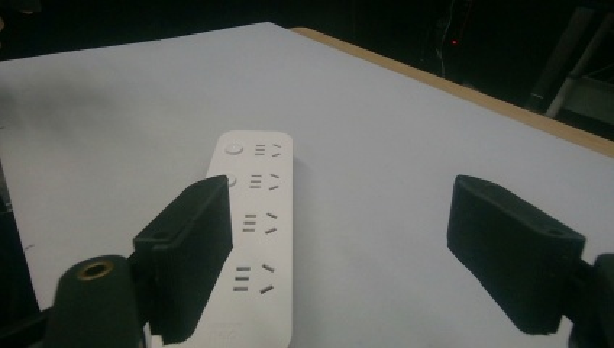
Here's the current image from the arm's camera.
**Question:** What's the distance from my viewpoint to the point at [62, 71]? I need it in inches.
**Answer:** about 17.5 inches

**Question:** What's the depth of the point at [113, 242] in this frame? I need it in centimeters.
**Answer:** about 22.5 centimeters

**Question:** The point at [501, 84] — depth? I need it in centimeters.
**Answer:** about 187.8 centimeters

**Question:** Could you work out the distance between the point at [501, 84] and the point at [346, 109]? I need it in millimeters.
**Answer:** about 1896 millimeters

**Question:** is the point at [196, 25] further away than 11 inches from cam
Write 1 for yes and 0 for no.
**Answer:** 1

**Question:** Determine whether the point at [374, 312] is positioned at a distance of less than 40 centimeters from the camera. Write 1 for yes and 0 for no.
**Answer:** 1

